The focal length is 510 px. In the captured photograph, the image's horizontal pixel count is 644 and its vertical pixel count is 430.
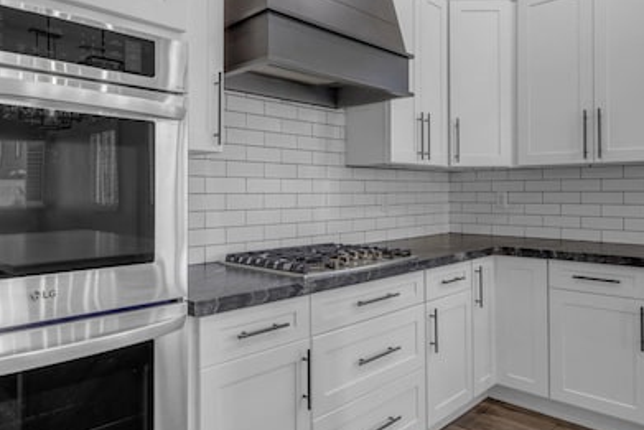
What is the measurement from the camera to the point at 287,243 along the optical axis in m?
2.71

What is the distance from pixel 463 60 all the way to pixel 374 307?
1.86 meters

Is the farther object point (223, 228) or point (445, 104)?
point (445, 104)

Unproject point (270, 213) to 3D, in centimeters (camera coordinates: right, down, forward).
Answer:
(-26, -1, 263)

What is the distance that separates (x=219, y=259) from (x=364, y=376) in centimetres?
83

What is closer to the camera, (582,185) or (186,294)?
(186,294)

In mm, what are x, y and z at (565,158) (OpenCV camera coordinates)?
(1446, -339, 3104)

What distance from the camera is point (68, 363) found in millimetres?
1268

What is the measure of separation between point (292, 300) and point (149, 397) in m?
0.58

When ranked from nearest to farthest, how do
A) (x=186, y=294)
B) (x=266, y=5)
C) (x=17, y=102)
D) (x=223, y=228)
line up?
(x=17, y=102), (x=186, y=294), (x=266, y=5), (x=223, y=228)

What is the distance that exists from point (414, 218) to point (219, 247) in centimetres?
165

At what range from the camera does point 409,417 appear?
248 cm

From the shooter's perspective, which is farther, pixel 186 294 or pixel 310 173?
pixel 310 173

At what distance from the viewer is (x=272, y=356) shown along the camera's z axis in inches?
70.8

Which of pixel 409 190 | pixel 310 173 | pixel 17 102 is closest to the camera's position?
pixel 17 102

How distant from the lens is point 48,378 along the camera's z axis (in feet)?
4.06

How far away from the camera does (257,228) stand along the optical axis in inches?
101

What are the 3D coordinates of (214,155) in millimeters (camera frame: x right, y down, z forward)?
(-494, -276, 2334)

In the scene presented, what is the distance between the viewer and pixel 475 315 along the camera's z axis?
2959 millimetres

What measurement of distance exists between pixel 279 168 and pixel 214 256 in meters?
0.59

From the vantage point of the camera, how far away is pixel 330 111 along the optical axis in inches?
116

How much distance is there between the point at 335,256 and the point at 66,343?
129 cm

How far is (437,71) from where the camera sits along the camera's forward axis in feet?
10.4
